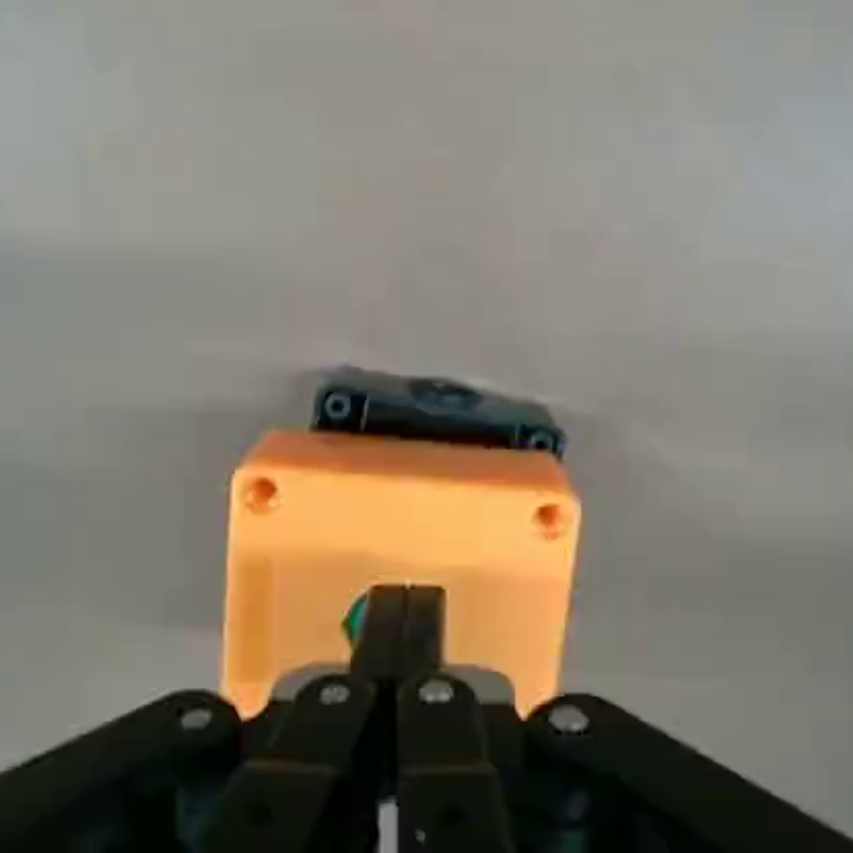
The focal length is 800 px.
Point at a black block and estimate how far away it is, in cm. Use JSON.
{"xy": [439, 408], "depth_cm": 22.1}
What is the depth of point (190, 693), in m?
0.107
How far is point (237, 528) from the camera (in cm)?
16.8
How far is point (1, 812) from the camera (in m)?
0.085
